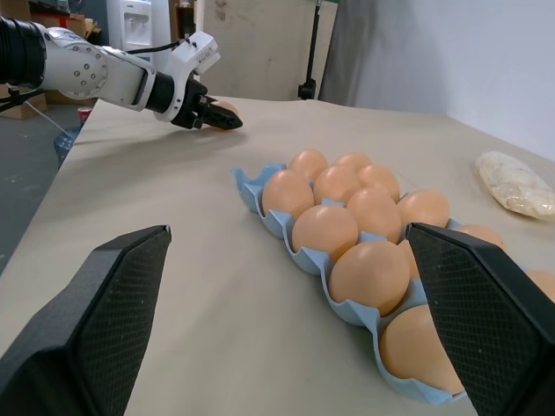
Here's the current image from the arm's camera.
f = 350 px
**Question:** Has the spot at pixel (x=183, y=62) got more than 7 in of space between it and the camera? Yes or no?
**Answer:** Yes.

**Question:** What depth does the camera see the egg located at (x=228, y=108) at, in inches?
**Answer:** It's 19.3 in away.

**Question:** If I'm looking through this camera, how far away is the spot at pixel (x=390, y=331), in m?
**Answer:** Around 0.177 m.

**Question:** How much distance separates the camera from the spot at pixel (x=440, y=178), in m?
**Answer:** I'd estimate 0.476 m.

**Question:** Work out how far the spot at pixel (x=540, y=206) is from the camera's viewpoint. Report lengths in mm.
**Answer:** Around 389 mm.

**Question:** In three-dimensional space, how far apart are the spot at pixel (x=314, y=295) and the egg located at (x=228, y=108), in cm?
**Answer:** 33.9 cm

